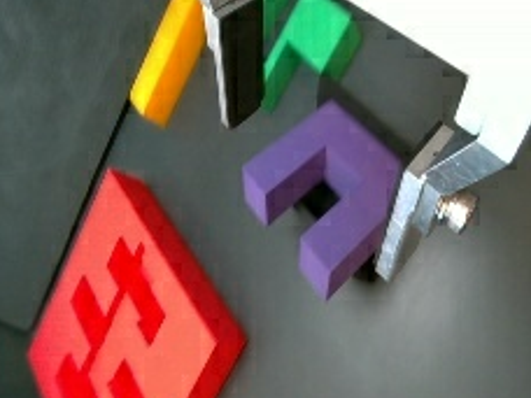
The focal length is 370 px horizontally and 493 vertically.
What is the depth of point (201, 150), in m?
0.442
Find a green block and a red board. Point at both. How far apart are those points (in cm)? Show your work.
Green block: pixel (320, 31), depth ≈ 34.2 cm
Red board: pixel (133, 347), depth ≈ 39.1 cm
Offset in the image plane ≈ 30.5 cm
Depth offset = 39.1 − 34.2 = 4.9 cm
Straight-line distance = √(offset in the image plane² + depth offset²) = √(30.5² + 4.9²) = 30.9 cm
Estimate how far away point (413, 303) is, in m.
0.309
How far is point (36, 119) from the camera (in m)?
0.496
